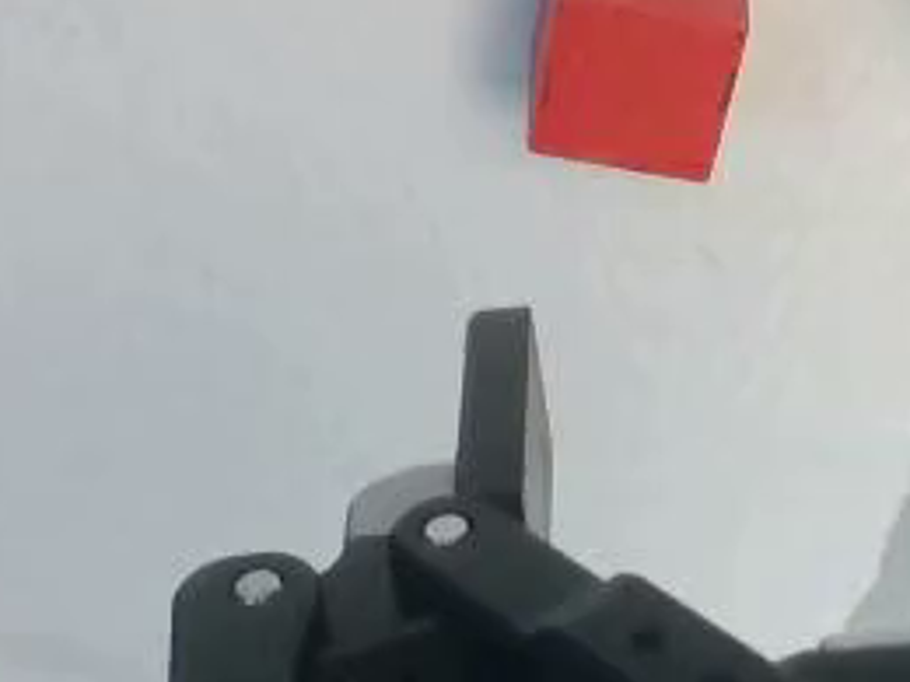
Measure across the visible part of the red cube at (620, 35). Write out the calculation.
True span ~ 5.1 cm
Edges: (541, 21), (740, 57)
Span in the image = sqrt((740 - 541)**2 + (57 - 21)**2) = 202 px
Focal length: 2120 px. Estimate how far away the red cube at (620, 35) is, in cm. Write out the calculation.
Depth = focal length * true span / span in the image = 2120 * 5.1 / 202 = 53.5 cm
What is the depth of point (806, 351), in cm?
67.1
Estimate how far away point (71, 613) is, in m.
0.75
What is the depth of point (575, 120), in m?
0.55
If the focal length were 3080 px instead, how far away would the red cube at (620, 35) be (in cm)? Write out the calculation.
Depth = focal length * true span / span in the image = 3080 * 5.1 / 202 = 77.8 cm
